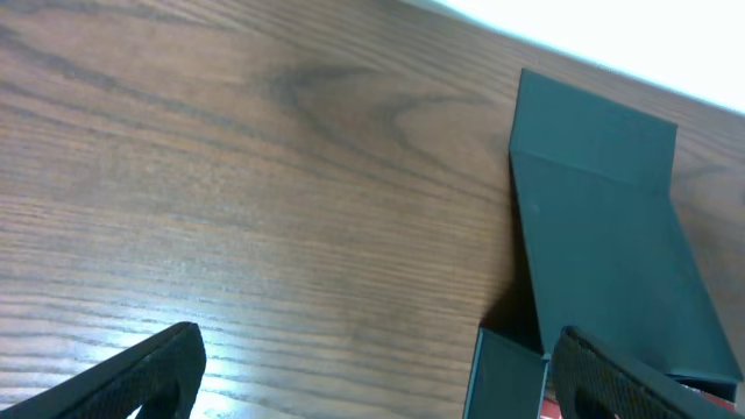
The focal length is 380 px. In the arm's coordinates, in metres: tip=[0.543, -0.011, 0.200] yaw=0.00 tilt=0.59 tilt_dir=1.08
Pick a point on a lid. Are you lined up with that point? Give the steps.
Lid: at (605, 234)
Going straight down, the gripper lands at: (294, 268)
Offset right in the picture ≈ 0.271 m
Offset up in the picture ≈ 0.027 m
Picture right, in the arm's axes = (cos(yaw), sin(yaw)) = (cos(0.00), sin(0.00)) = (1.000, 0.000)
Picture up, in the arm's axes = (-sin(yaw), cos(yaw)) = (0.000, 1.000)
Move = offset right * picture right + offset up * picture up = 0.271 * (1.000, 0.000) + 0.027 * (0.000, 1.000) = (0.271, 0.027) m
Goal = tip + move = (0.543, -0.011) + (0.271, 0.027) = (0.814, 0.016) m
Distance to move = sqrt(0.271^2 + 0.027^2) = 0.272 m
Lined up (within 0.02 m)? 0.272 >= 0.02, so no
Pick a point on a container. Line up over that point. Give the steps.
Container: at (509, 375)
Going straight down, the gripper lands at: (294, 268)
Offset right in the picture ≈ 0.160 m
Offset up in the picture ≈ -0.082 m
Picture right, in the arm's axes = (cos(yaw), sin(yaw)) = (cos(0.00), sin(0.00)) = (1.000, 0.000)
Picture up, in the arm's axes = (-sin(yaw), cos(yaw)) = (0.000, 1.000)
Move = offset right * picture right + offset up * picture up = 0.160 * (1.000, 0.000) + (-0.082) * (0.000, 1.000) = (0.160, -0.082) m
Goal = tip + move = (0.543, -0.011) + (0.160, -0.082) = (0.703, -0.093) m
Distance to move = sqrt(0.160^2 + (-0.082)^2) = 0.180 m
Lined up to begin with (within 0.02 m)? 0.180 >= 0.02, so no
